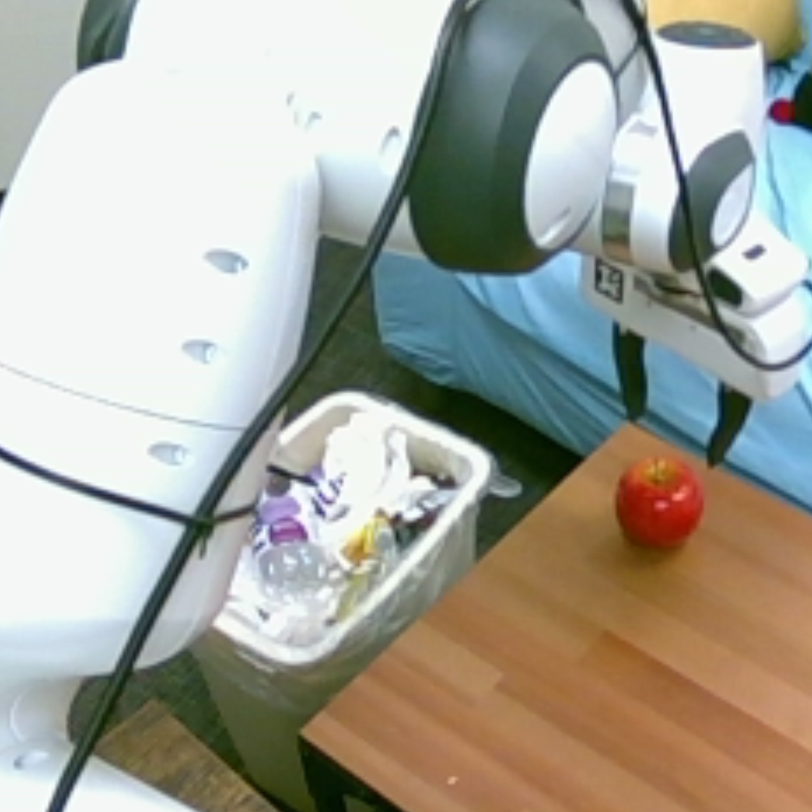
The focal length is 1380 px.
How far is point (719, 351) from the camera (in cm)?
103.4
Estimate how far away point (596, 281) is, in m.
1.11
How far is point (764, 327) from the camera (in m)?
0.98
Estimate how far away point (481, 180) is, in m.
0.49
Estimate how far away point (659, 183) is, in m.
0.86
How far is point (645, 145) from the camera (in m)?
0.87
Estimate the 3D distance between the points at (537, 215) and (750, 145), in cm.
44.7
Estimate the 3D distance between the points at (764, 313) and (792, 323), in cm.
2.5
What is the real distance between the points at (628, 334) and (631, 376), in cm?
4.0
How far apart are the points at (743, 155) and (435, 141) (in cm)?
44.9
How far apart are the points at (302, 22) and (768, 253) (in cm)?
55.0
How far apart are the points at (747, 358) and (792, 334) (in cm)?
3.8
